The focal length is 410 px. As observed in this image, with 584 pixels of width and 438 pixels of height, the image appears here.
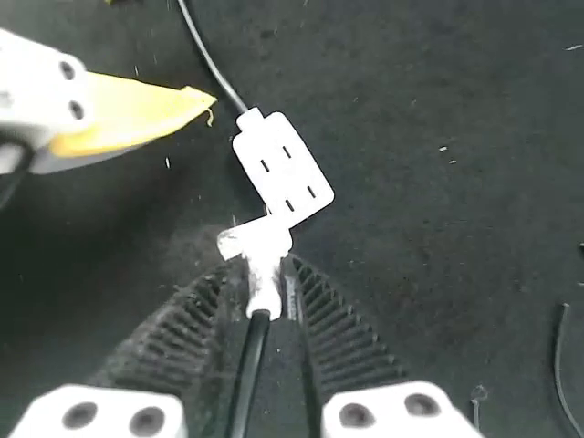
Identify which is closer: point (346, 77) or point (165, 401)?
point (165, 401)

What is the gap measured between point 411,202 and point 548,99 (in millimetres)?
91

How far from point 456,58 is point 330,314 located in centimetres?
16.7

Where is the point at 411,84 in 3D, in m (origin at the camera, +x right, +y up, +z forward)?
(0.063, 0.065, 0.210)

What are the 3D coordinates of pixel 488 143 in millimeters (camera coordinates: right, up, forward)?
(107, 37, 220)

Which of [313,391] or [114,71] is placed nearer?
[313,391]

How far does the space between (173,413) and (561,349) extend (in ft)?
0.84

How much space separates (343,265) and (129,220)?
0.365ft

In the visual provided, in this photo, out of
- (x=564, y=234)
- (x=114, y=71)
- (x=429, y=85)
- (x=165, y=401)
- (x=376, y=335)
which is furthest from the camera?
(x=564, y=234)

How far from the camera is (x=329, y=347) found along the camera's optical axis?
0.09 m

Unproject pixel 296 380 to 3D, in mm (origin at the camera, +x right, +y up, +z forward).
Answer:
(5, -91, 227)

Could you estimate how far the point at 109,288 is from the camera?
20.6cm

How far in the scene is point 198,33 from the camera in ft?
0.63

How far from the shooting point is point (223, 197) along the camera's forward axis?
0.678ft

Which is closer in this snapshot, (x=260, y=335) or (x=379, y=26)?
(x=260, y=335)

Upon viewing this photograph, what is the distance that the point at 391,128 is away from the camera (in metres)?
0.21

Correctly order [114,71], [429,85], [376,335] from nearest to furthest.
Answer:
[376,335] < [114,71] < [429,85]

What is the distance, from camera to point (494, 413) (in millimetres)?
247

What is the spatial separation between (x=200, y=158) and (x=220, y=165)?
10 mm

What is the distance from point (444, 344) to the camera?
235mm

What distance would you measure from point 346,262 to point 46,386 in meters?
0.17

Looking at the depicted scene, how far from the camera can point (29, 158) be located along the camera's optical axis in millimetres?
105

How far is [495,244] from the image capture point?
230 mm
